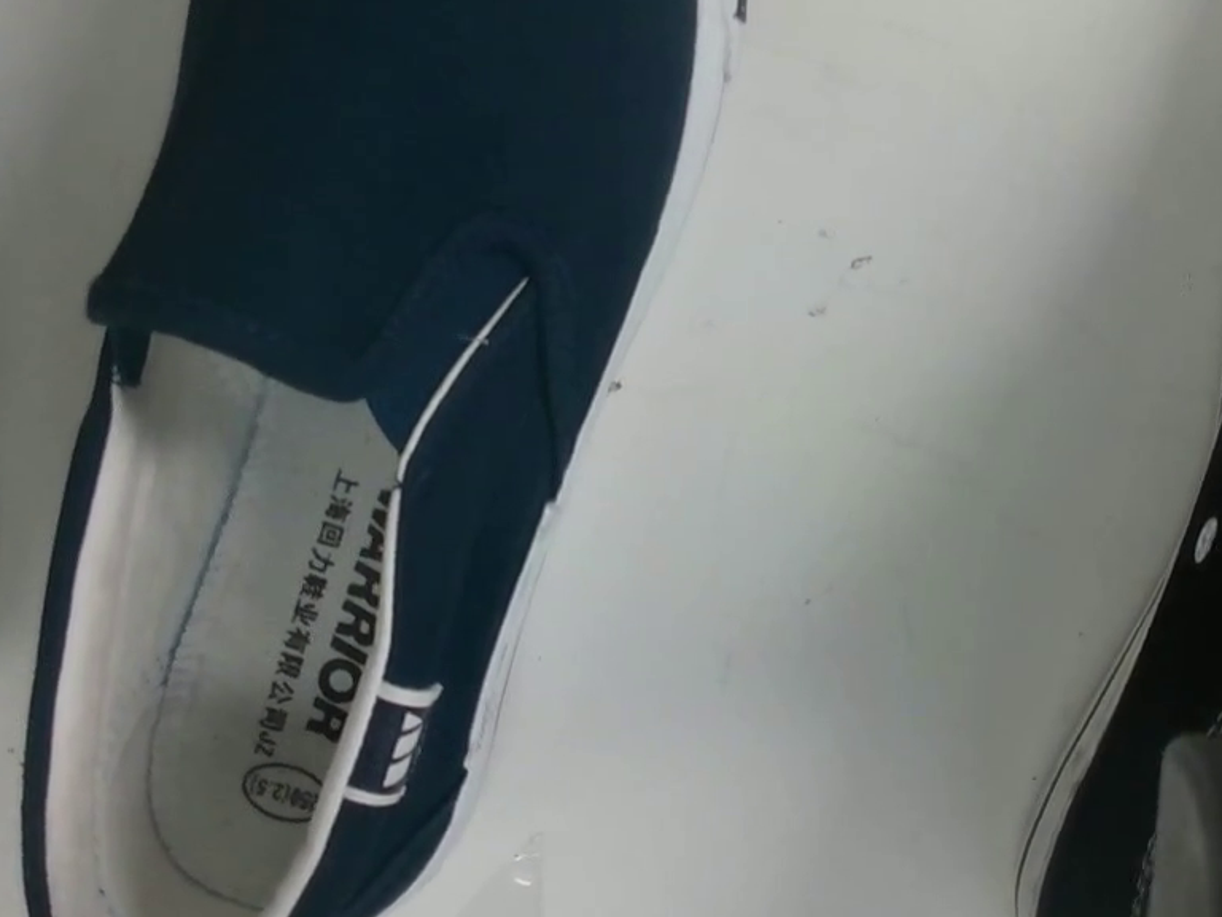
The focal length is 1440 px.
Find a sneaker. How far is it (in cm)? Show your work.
Location: (369, 293)
Edges: (100, 368), (552, 512)
Apparent size = √((552 - 100)² + (512 - 368)²) = 474 px
True size ≈ 8.1 cm
Depth = focal length · true size / apparent size = 1440 · 8.1 / 474 = 24.6 cm
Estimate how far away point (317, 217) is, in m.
0.219
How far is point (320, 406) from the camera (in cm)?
28.4
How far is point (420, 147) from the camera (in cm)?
23.2
